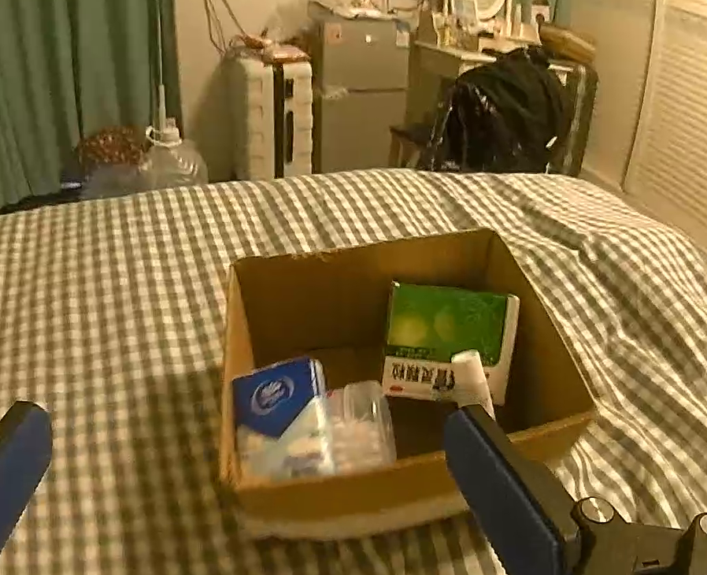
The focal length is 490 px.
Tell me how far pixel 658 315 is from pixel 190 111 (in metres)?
2.100

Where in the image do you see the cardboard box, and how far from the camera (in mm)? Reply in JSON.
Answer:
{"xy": [416, 487], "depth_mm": 255}

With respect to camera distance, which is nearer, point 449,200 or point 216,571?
point 216,571

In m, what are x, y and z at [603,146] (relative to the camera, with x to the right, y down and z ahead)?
(1.493, -0.772, 2.469)

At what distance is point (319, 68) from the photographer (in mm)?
1803

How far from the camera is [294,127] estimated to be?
6.000 ft

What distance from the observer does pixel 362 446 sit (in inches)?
10.61

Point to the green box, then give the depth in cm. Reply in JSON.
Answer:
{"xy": [448, 330], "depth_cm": 33.2}

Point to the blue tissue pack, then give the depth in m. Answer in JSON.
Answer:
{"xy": [279, 413], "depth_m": 0.266}

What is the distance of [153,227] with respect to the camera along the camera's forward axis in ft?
1.751

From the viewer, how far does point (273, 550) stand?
0.296 meters

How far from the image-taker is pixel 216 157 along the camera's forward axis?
2.199m

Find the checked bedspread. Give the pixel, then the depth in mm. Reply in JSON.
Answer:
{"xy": [31, 330], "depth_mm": 402}

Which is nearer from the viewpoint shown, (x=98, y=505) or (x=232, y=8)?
(x=98, y=505)

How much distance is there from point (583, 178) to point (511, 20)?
1004 mm

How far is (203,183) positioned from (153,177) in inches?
8.15

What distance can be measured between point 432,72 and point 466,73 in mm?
796

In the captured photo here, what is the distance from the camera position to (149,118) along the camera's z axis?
204.0 centimetres

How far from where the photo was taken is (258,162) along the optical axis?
1864mm

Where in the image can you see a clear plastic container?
[365, 428]

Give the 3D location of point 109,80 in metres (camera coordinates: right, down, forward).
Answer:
(-1.103, -0.976, 1.900)

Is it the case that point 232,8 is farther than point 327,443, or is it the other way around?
point 232,8
